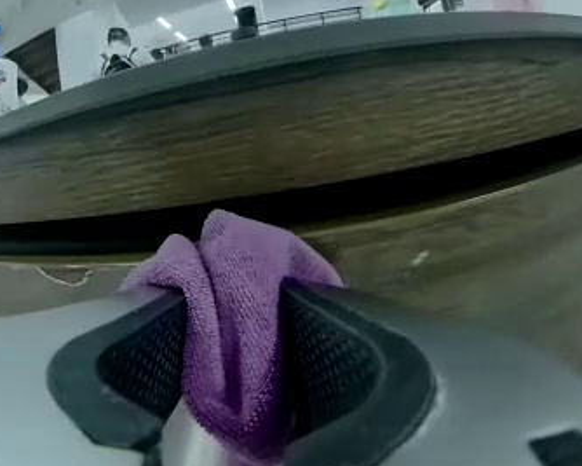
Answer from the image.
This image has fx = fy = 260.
Input: The surface at 84,46 and the surface at 399,18: which one is nearer to the camera?
Output: the surface at 399,18
Input: What's the distance to the surface at 347,37 from the camera position?
Output: 8.5 cm from the camera.
Input: Which object lies further away from the lens, the surface at 108,304 or the surface at 291,280?
Output: I think the surface at 291,280.
